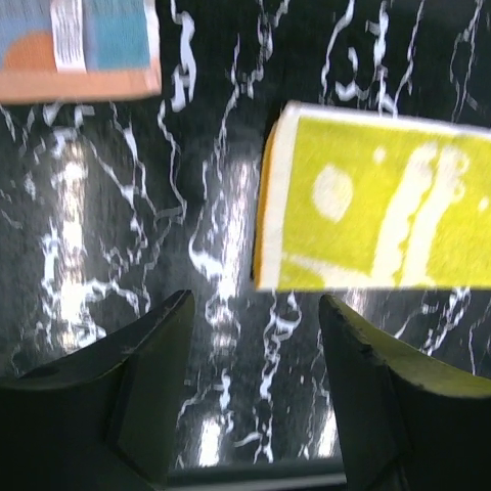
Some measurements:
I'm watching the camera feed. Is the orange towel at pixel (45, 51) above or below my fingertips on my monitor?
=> above
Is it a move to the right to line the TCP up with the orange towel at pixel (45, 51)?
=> no
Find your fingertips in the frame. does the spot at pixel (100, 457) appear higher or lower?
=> lower
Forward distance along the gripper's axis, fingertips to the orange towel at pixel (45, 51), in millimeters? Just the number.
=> 137
